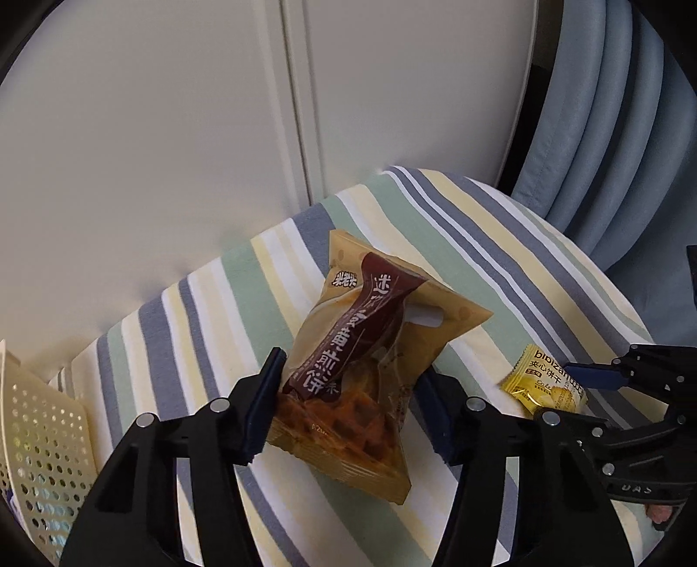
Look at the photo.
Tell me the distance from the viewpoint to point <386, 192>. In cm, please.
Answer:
25.5cm.
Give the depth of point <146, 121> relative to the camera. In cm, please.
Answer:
11.3cm.
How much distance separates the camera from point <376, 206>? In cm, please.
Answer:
24.8cm.
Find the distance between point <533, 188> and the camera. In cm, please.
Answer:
32.1cm.
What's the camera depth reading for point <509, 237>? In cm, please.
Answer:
23.1cm.
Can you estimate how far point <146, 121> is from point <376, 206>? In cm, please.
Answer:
21.0cm.
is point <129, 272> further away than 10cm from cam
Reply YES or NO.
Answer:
YES.
